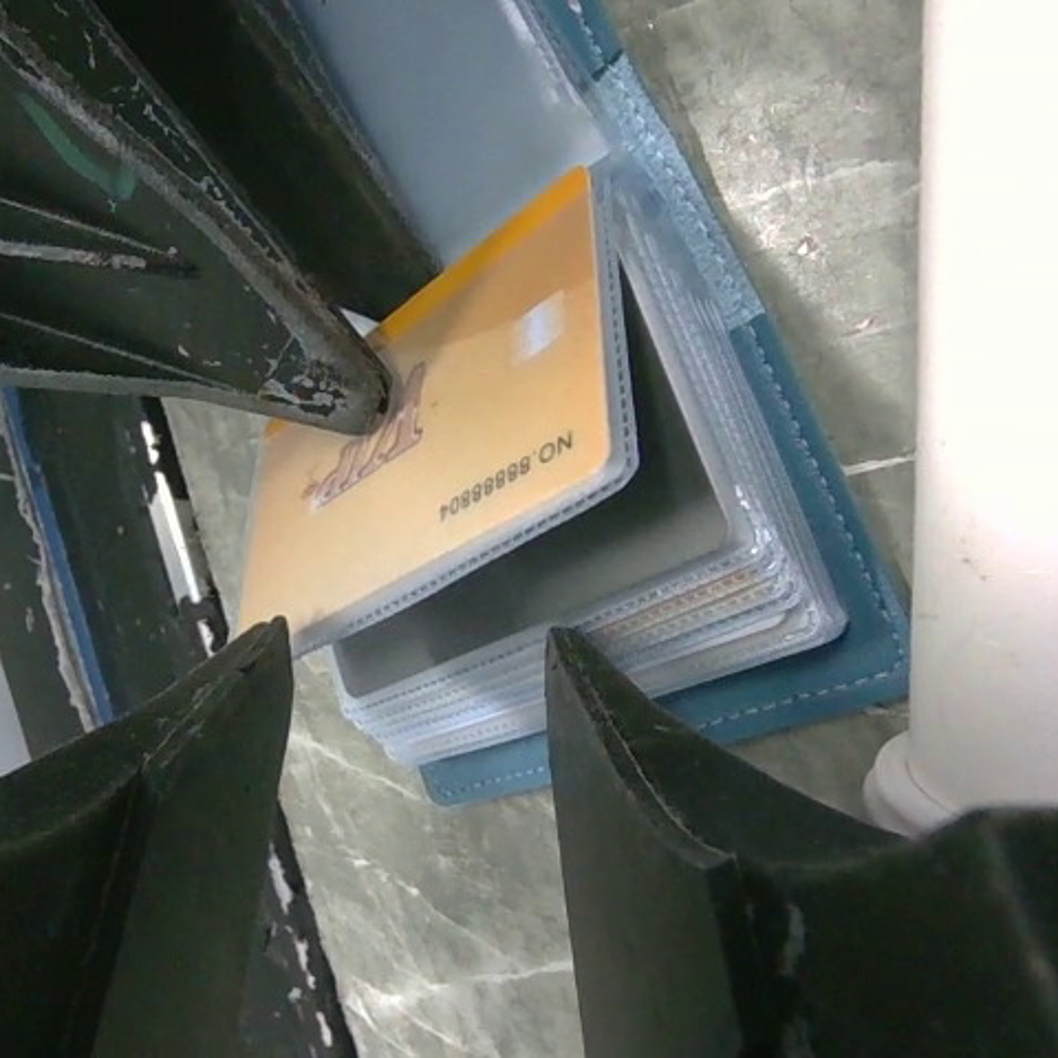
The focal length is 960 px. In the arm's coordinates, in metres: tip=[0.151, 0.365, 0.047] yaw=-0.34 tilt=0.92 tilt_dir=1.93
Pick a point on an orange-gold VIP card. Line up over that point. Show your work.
Orange-gold VIP card: pixel (397, 505)
Spot straight below the gripper: (459, 627)
Error right in the image ≈ 0.001 m
Error up in the image ≈ 0.022 m
Image right, in the arm's axes = (cos(yaw), sin(yaw)) = (cos(-0.34), sin(-0.34)) = (0.943, -0.333)
Image up, in the arm's axes = (-sin(yaw), cos(yaw)) = (0.333, 0.943)
Move = error right × image right + error up × image up = 0.001 × (0.943, -0.333) + 0.022 × (0.333, 0.943) = (0.008, 0.020) m
New position = tip + move = (0.151, 0.365) + (0.008, 0.020) = (0.159, 0.385) m
Length of the move = √(0.008² + 0.020²) = 0.022 m
Lined up to begin with (within 0.02 m)? 0.022 ≥ 0.02, so no
